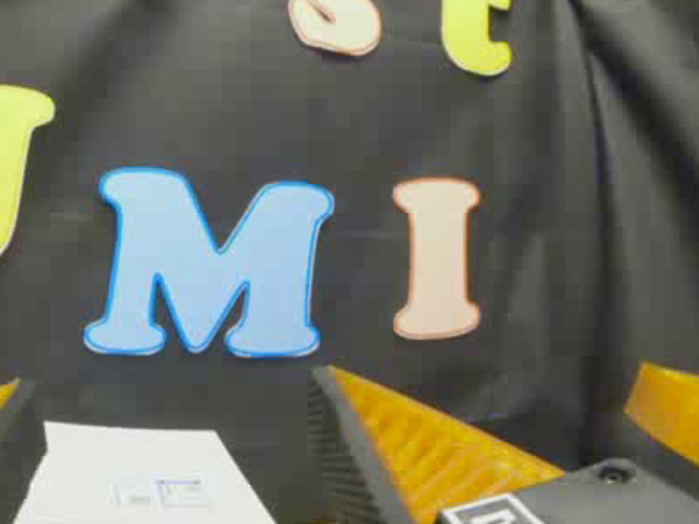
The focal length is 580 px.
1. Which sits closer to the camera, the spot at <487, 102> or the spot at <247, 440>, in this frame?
The spot at <247, 440>, it seems.
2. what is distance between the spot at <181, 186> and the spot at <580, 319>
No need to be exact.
Approximately 0.83 m.
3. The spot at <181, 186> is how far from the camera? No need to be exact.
The depth is 0.82 m.
